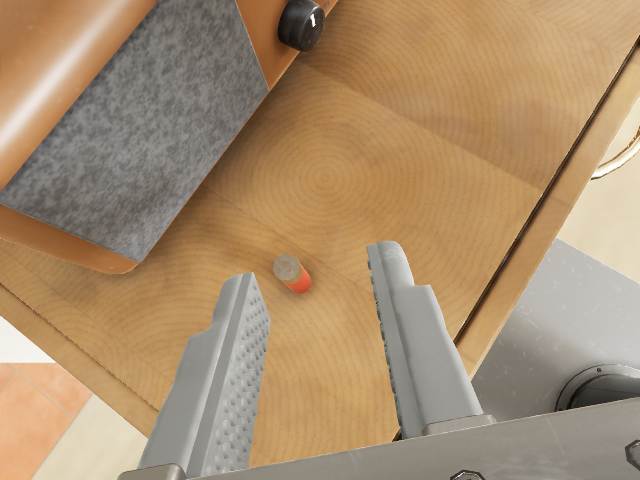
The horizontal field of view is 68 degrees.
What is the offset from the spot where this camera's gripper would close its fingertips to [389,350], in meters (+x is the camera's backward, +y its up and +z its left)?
(0.052, -0.009, -0.016)

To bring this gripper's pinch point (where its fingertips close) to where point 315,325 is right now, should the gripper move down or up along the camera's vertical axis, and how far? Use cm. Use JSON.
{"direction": "down", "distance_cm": 3.7}

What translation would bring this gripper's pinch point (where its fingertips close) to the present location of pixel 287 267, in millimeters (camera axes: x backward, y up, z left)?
(-87, 0, 16)

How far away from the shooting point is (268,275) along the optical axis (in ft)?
0.96

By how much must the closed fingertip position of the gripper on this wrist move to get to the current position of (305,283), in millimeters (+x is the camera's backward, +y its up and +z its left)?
(-117, -11, 7)

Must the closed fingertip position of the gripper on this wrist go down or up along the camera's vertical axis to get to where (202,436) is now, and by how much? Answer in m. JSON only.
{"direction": "down", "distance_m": 0.024}

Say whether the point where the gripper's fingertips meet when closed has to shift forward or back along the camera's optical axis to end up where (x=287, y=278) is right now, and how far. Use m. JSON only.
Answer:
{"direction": "forward", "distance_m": 0.087}

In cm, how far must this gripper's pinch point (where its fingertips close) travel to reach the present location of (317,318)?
13.3

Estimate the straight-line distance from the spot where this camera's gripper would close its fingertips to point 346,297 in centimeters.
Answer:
13.3

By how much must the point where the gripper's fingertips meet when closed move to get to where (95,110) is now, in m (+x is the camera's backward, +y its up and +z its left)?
(-0.030, 0.065, 0.087)

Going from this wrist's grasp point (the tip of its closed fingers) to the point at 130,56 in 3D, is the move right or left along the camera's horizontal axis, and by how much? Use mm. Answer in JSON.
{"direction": "left", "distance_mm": 73}

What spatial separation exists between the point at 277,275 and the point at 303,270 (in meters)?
0.02

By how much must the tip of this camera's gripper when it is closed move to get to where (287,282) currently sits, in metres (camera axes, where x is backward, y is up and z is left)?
(-0.094, -0.008, 0.016)

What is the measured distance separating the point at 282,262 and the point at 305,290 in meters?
0.05

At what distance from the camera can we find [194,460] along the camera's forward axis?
0.09 m

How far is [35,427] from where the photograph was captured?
1146mm

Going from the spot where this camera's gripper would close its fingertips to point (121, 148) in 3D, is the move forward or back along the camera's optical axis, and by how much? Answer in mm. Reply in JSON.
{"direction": "forward", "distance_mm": 54}

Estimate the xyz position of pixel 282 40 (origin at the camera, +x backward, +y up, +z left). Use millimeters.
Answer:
(-269, 114, 21)

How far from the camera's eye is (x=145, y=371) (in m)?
0.29
